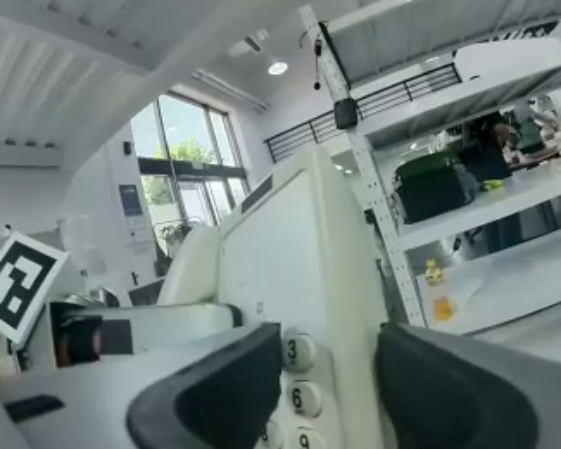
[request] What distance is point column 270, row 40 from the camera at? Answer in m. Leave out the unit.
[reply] 5.323
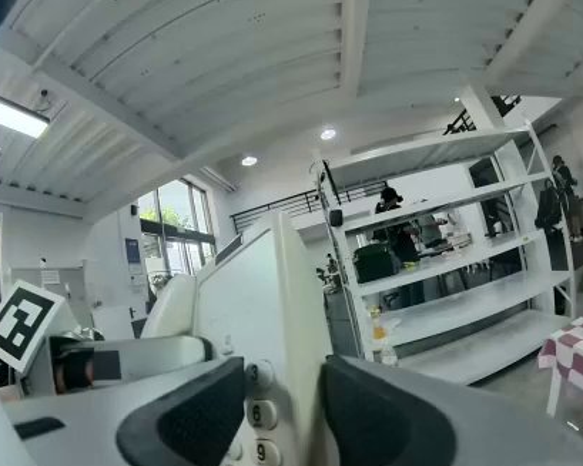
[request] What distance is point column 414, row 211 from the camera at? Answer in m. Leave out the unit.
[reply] 1.299
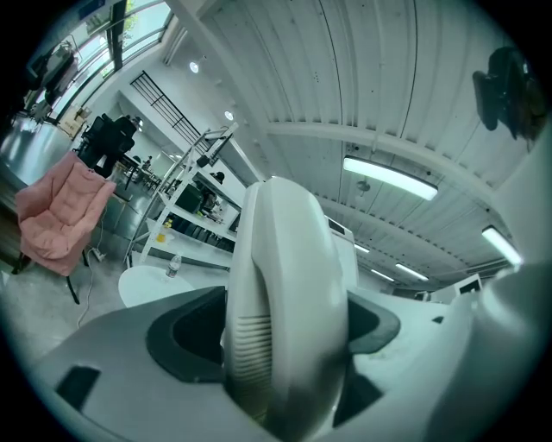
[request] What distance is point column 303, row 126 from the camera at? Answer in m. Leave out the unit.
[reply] 1.576
